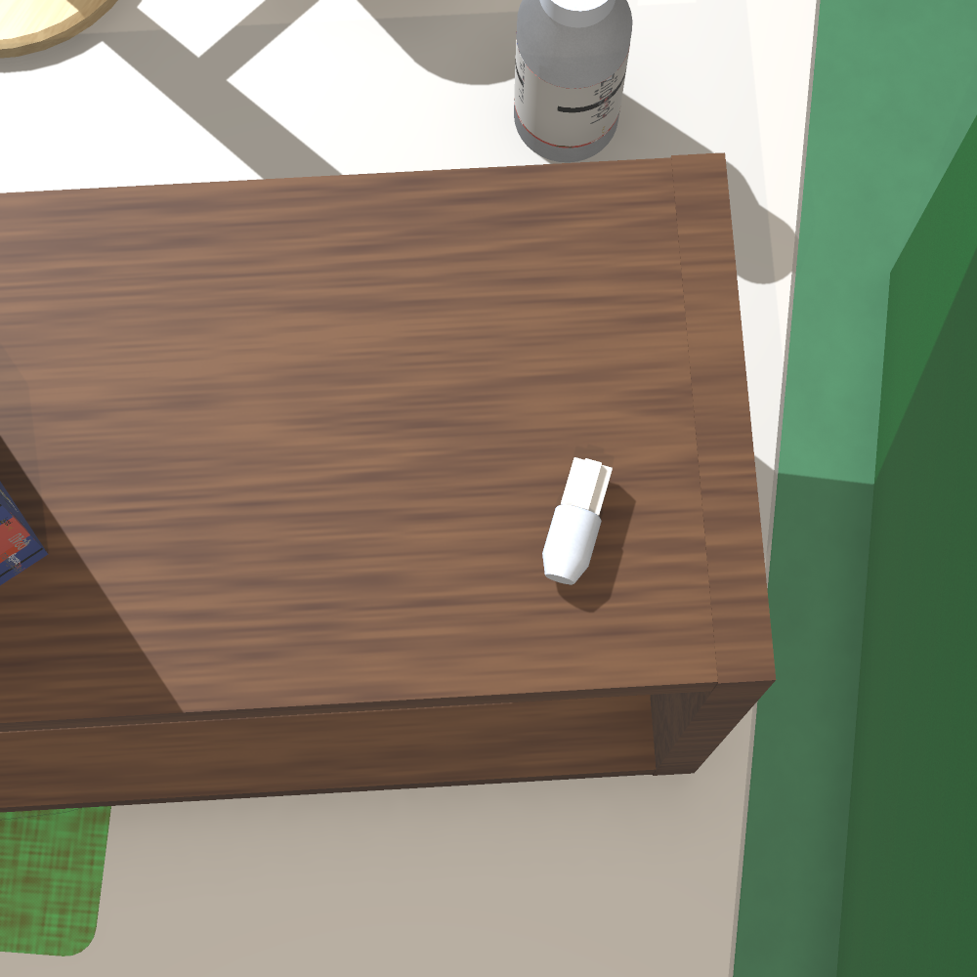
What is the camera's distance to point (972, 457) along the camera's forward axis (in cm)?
128.0

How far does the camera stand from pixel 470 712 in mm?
776

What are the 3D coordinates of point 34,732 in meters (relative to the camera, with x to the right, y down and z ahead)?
(-0.178, 0.096, 0.773)

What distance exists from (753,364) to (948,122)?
99.2 cm

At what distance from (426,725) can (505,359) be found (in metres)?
0.227

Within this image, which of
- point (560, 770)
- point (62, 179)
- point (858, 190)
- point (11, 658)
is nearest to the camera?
point (11, 658)

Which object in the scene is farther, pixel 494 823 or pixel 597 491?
pixel 494 823

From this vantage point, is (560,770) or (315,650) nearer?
(315,650)

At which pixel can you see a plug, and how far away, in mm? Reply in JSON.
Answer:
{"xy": [575, 522], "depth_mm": 566}

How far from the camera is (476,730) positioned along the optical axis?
2.540ft

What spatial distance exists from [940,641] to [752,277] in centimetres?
54.2

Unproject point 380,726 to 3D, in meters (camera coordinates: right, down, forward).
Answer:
(-0.042, 0.094, 0.774)

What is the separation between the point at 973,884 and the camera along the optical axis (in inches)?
44.84

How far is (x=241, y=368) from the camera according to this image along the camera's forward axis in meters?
0.591

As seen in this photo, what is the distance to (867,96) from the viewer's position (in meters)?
1.745

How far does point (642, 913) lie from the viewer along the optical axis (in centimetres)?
77.3

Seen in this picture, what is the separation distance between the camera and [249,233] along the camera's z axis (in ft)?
1.977

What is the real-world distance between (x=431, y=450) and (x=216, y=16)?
1.196 feet
